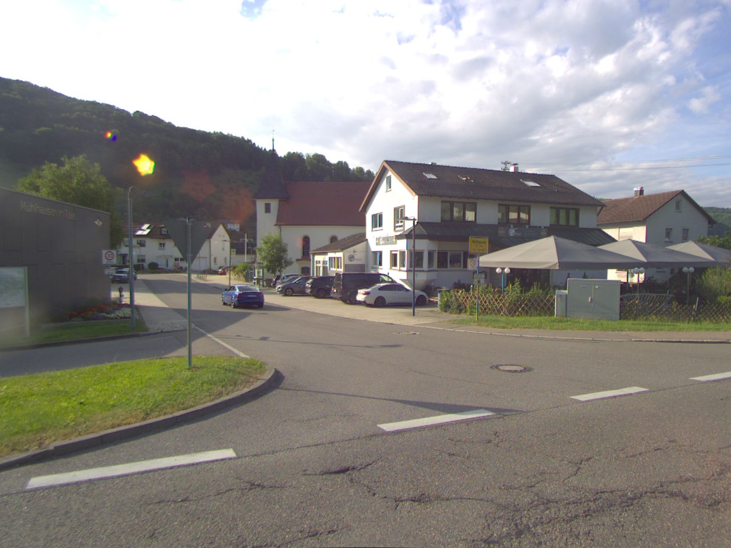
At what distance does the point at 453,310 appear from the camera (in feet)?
72.4

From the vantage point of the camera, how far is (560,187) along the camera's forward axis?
36.7 meters

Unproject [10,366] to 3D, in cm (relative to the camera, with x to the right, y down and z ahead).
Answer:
(-807, 201, 1024)

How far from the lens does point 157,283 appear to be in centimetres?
4778

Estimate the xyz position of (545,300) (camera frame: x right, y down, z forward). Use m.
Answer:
(7.59, 1.09, 18.95)

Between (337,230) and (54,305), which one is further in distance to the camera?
(337,230)

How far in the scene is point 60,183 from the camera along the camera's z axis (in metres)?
52.2

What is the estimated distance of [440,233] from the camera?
97.0ft

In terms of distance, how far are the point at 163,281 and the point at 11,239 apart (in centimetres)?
3340

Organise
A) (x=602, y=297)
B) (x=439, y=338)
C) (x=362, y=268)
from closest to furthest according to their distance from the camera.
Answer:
(x=439, y=338)
(x=602, y=297)
(x=362, y=268)

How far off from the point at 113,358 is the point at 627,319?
1533 cm

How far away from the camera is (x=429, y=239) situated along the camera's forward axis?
29.7m

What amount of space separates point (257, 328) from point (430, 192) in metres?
18.9

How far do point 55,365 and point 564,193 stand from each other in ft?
115

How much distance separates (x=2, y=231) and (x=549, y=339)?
2161 cm

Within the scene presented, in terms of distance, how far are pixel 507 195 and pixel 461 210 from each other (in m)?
3.74

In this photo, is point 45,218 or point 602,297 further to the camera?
point 45,218

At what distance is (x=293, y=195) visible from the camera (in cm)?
6600

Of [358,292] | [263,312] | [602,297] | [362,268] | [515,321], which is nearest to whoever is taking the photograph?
[515,321]

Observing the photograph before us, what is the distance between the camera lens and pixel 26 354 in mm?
12200

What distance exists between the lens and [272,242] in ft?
157

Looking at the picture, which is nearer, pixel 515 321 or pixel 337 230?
pixel 515 321

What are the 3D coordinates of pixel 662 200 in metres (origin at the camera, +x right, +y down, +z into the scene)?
(27.58, -6.53, 41.75)
